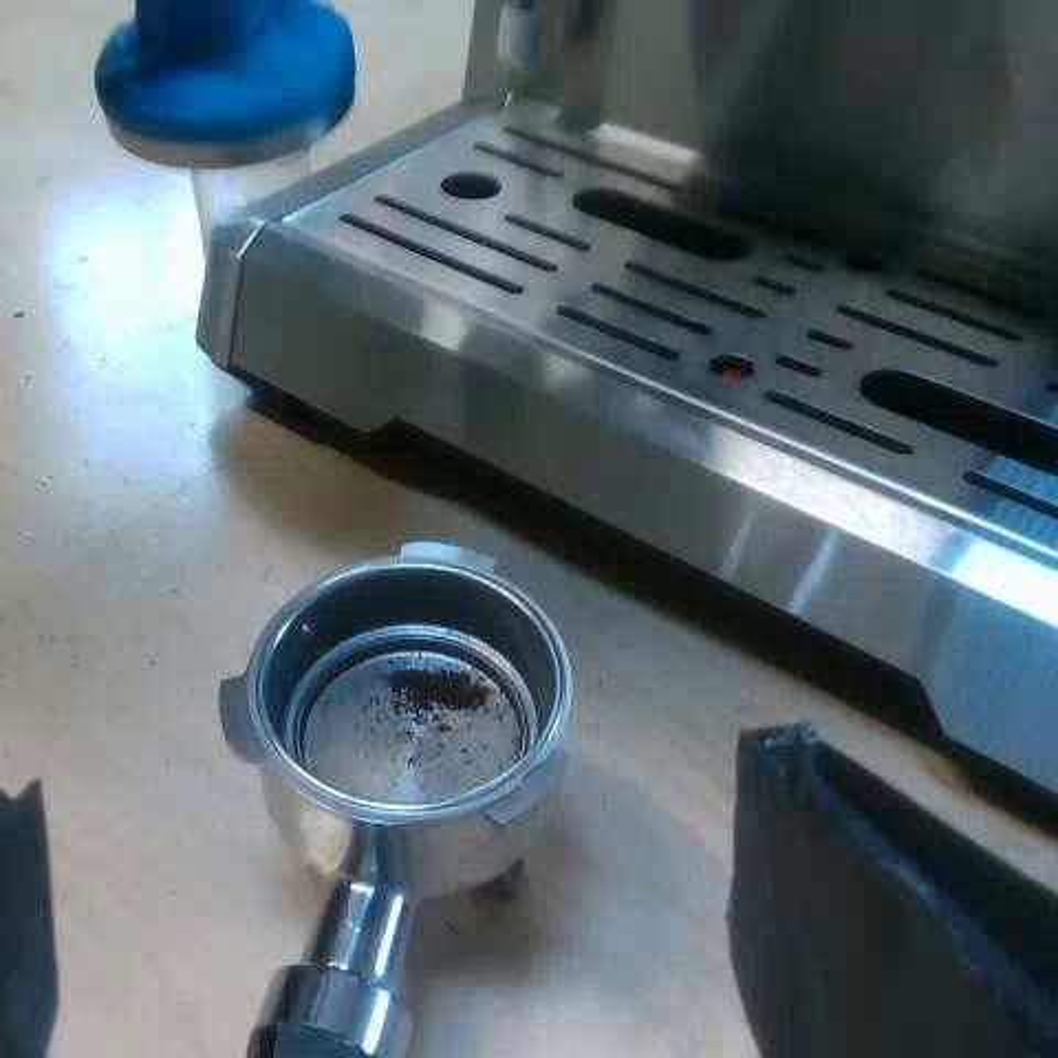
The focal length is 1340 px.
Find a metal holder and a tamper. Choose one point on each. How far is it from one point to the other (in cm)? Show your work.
Metal holder: pixel (408, 717), depth ≈ 26.4 cm
Tamper: pixel (225, 78), depth ≈ 25.2 cm
Difference across the image ≈ 12.5 cm
Depth difference = 26.4 − 25.2 = 1.2 cm
Straight-line distance = √(difference across the image² + depth difference²) = √(12.5² + 1.2²) = 12.6 cm
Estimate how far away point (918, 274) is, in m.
0.37
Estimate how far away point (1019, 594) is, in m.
0.28
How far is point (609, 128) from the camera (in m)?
0.44
